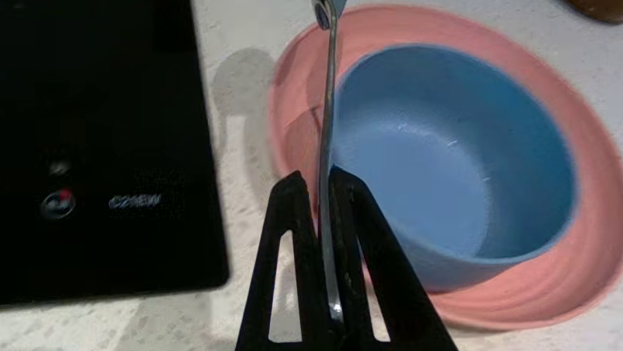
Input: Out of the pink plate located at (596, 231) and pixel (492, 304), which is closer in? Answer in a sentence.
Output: The nearer to the camera, of the pink plate located at (596, 231) and pixel (492, 304), is pixel (492, 304).
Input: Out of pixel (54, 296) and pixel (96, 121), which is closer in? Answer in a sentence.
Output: The nearer to the camera, of pixel (54, 296) and pixel (96, 121), is pixel (54, 296).
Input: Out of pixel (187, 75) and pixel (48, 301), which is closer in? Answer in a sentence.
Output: The nearer to the camera, of pixel (187, 75) and pixel (48, 301), is pixel (48, 301).
